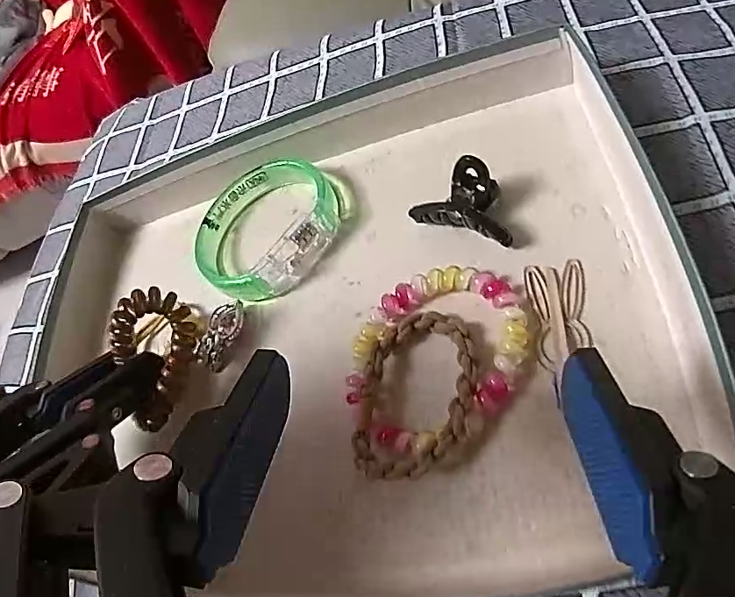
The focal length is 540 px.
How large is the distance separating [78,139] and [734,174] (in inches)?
40.65

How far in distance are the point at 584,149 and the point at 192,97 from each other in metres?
0.288

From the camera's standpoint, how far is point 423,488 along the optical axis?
0.568 feet

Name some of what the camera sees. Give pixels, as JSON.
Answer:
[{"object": "braided band", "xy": [430, 389]}]

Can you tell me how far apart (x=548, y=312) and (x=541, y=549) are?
8.2cm

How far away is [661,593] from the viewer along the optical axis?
0.419ft

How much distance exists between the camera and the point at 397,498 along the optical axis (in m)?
0.175

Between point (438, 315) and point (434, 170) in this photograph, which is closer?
point (438, 315)

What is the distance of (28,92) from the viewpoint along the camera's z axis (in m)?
0.893

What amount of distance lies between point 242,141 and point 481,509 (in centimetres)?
20.2

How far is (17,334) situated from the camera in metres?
0.317

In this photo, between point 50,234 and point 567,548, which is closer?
point 567,548

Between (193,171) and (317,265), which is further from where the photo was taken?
(193,171)

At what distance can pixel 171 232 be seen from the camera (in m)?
0.294

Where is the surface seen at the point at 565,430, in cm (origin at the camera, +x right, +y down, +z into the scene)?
(6.2, 4.4, 16.3)

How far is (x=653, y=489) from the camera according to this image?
0.071m

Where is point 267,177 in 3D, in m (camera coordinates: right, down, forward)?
(-0.052, -0.061, 0.268)

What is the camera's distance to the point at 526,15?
0.268 meters
